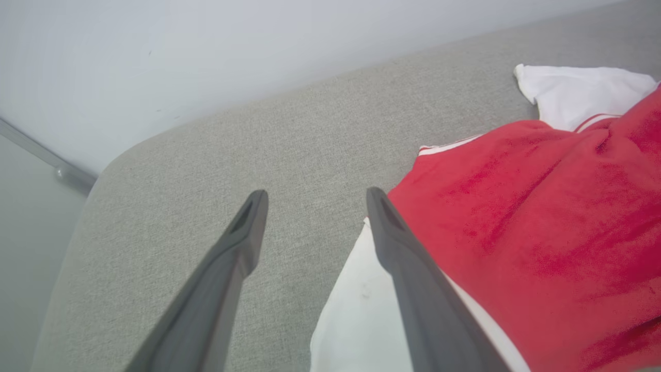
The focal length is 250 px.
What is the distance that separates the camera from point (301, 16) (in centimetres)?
44.9

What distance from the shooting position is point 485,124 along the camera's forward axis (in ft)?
0.859

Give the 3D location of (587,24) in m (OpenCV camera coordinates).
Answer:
(0.394, -0.233, 0.358)

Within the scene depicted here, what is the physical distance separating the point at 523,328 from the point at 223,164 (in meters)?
0.306

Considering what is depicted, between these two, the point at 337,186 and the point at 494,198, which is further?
the point at 337,186

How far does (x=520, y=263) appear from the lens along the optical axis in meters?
0.162

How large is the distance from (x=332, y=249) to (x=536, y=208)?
152 millimetres

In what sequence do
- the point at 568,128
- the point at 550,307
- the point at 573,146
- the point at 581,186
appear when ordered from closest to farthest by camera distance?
the point at 550,307 < the point at 581,186 < the point at 573,146 < the point at 568,128

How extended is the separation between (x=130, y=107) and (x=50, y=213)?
28.7 cm

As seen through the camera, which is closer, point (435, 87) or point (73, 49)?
point (435, 87)

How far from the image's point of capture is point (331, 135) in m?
0.294

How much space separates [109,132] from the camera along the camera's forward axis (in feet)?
1.775

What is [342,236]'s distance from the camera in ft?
0.714

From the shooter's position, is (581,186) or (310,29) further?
(310,29)

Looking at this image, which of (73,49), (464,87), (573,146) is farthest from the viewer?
(73,49)

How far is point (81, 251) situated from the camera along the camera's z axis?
27.3cm

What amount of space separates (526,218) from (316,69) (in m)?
0.472

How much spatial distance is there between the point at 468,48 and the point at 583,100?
167 mm

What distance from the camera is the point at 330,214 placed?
0.760 feet

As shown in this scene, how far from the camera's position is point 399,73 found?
0.353 m

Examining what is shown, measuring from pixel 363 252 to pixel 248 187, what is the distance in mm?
140

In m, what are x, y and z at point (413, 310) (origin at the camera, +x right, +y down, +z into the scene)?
(0.021, 0.034, 0.063)

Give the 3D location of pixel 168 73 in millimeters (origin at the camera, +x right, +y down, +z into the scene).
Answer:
(-308, -199, 473)
